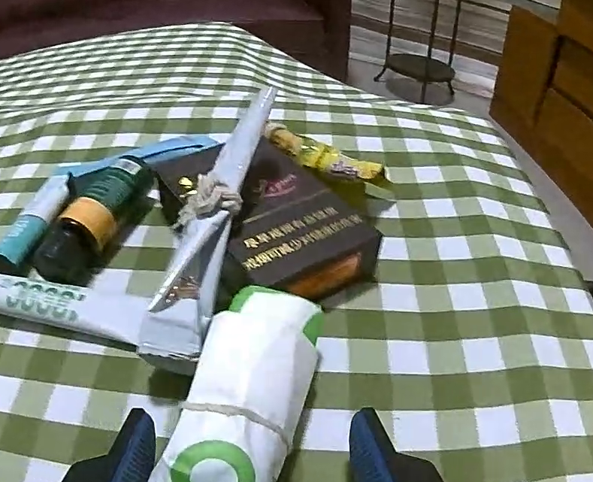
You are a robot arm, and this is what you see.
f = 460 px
> What's the distance to the rolled white-and-green bag at x=226, y=421 from the camera position?
4.1 inches
> Is the separation between pixel x=464, y=447 and the camera under 2 inches? Answer yes or no.
no
> What's the z-distance of pixel x=424, y=453 from the camera?
5.0 inches
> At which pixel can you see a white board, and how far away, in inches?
no white board in this image
